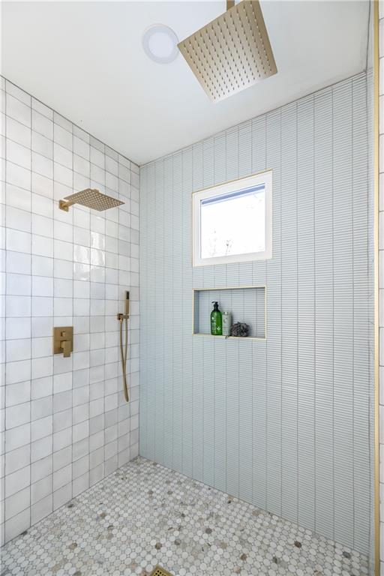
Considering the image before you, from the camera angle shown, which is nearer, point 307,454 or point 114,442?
point 307,454

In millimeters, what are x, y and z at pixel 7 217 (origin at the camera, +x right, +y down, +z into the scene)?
(-1005, -383, 1576)

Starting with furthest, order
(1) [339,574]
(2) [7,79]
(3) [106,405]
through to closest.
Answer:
1. (3) [106,405]
2. (2) [7,79]
3. (1) [339,574]

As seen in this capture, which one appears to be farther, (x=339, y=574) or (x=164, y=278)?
(x=164, y=278)

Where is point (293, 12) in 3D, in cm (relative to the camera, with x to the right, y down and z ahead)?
(43, -118, 123)

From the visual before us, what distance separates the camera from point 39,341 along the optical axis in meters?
1.71

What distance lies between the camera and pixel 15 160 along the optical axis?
1625mm

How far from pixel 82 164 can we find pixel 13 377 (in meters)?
1.44

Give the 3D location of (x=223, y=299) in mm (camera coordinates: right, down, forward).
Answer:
(229, 84, 2076)

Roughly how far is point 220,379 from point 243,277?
2.36 feet

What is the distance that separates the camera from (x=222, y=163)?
204 centimetres

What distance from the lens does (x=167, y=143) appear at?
86.5 inches

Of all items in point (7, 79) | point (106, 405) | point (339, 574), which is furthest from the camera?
point (106, 405)

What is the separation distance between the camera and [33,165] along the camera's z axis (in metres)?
1.72

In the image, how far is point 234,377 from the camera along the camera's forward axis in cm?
192

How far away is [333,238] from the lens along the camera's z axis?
160 cm

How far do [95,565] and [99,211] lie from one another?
6.71ft

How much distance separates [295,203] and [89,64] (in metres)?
1.34

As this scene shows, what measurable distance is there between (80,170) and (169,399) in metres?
1.80

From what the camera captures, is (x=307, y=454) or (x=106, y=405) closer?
(x=307, y=454)

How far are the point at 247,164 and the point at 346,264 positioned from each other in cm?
91

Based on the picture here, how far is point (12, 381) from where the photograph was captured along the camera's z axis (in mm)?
1570

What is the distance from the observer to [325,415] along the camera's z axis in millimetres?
1598
